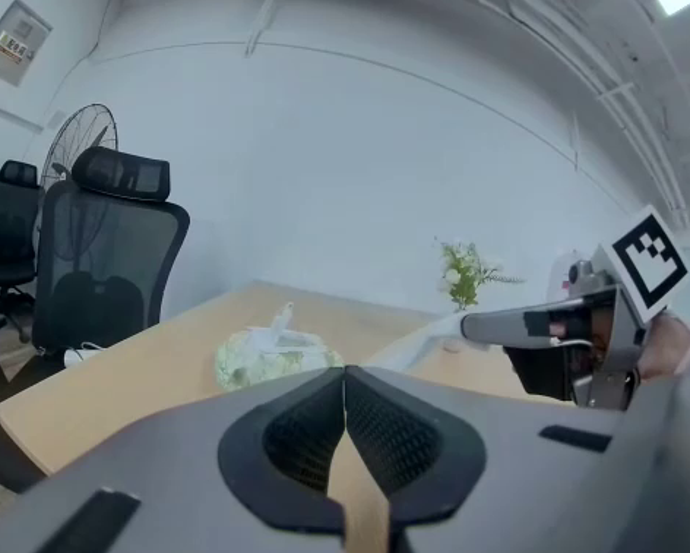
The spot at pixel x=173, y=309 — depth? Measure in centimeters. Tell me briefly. Roughly 98.2 centimetres.
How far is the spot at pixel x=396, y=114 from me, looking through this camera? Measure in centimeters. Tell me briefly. Roughly 101.0 centimetres.
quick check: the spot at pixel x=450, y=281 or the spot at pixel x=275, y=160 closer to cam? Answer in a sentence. The spot at pixel x=450, y=281 is nearer the lens.
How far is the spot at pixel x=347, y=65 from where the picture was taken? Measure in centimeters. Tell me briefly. Somewhere near 94.6 centimetres.
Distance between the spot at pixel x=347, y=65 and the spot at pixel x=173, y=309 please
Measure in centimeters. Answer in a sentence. I'd say 165.6 centimetres.
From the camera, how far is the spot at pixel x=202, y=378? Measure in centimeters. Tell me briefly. Close to 25.0 centimetres.
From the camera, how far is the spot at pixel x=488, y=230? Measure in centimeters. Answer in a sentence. It's roughly 114.3 centimetres from the lens.
